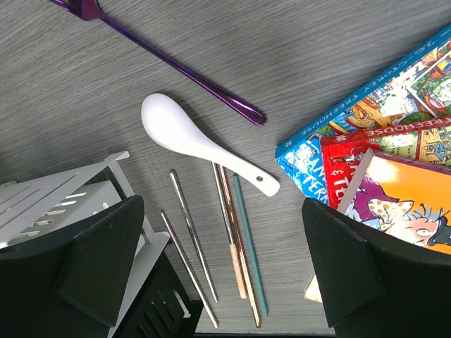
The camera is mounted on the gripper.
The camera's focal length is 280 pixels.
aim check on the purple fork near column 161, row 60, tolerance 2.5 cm No
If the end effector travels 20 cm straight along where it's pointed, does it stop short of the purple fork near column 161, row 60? No
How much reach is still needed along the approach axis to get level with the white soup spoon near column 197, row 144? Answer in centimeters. Approx. 7.9 cm
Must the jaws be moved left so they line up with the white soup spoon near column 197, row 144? Yes
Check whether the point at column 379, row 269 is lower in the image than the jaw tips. Yes
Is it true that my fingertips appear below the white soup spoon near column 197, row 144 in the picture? Yes
